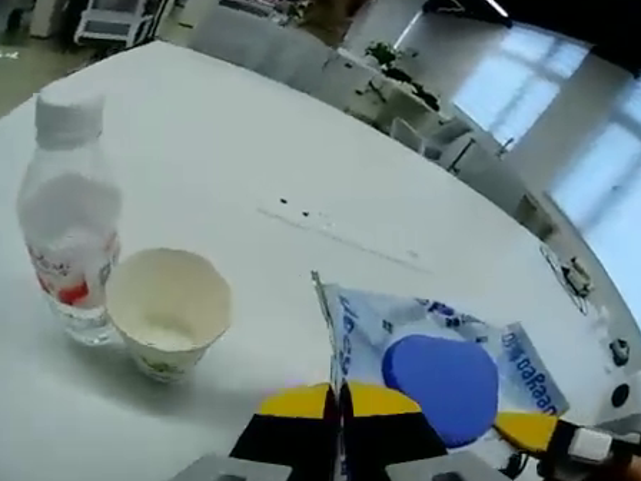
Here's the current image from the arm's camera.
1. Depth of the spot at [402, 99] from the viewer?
321.6 centimetres
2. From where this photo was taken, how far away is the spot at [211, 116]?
46.9 centimetres
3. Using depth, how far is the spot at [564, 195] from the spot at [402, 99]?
211.4 centimetres
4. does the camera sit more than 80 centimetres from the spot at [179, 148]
no
